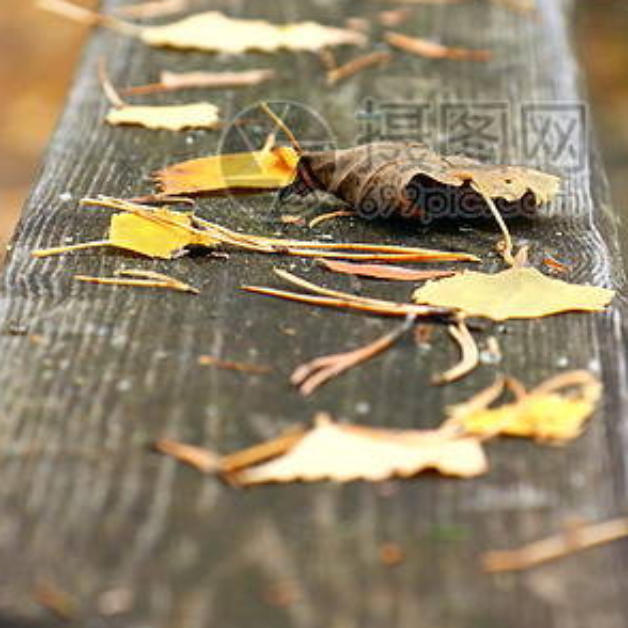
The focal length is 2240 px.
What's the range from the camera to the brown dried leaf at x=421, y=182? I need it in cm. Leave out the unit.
38.7
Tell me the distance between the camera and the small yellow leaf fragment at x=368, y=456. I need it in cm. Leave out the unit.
32.0
